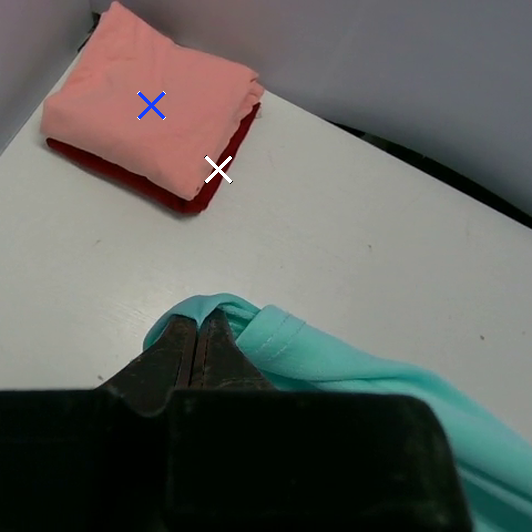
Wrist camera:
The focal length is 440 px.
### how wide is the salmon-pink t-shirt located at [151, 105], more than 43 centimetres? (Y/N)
N

